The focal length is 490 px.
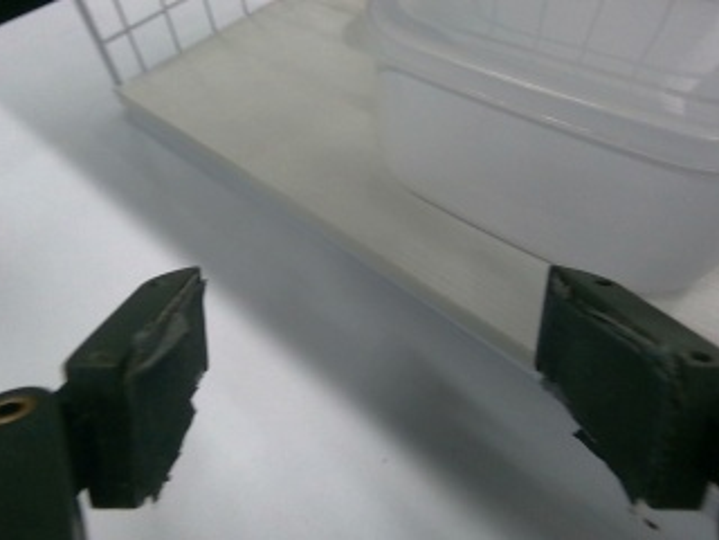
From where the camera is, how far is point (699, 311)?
0.150m

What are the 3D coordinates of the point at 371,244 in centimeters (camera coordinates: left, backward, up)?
(-0.4, -17.2, 0.9)

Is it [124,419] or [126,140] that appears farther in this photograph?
[126,140]

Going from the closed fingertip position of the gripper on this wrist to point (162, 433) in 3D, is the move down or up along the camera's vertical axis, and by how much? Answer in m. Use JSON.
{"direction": "down", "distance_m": 0.019}

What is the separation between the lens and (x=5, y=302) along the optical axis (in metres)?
0.184

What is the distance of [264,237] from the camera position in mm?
198

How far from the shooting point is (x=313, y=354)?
0.544 feet

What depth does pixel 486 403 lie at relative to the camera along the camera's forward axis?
153 millimetres

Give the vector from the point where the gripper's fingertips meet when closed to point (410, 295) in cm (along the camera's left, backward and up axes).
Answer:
(-1.6, -6.5, -0.3)

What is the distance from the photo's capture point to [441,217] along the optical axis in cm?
17.8

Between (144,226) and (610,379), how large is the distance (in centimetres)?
18.6

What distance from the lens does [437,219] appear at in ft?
0.582

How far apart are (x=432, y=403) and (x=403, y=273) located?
4.3 centimetres

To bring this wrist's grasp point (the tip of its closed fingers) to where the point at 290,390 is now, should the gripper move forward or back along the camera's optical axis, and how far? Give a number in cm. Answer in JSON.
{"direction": "forward", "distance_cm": 4.6}

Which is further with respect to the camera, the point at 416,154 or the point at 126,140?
the point at 126,140

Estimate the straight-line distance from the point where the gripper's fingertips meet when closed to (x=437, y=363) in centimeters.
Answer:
6.0

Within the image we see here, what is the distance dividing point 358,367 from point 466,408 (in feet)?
0.119

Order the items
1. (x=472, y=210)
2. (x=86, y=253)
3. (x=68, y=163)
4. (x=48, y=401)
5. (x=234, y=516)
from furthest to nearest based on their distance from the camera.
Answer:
(x=68, y=163), (x=86, y=253), (x=472, y=210), (x=234, y=516), (x=48, y=401)

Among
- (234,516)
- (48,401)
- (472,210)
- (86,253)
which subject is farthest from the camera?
(86,253)

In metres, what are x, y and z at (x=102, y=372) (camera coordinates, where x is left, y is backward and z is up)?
(0.034, -0.063, -0.014)

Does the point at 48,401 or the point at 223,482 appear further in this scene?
the point at 223,482

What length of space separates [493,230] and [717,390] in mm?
105

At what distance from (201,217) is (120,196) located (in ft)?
0.143

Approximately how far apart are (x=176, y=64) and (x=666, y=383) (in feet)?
0.861

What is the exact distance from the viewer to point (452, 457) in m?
0.144

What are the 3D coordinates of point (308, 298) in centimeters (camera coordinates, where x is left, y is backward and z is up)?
(1.9, -18.0, -1.0)

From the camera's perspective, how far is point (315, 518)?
136 mm
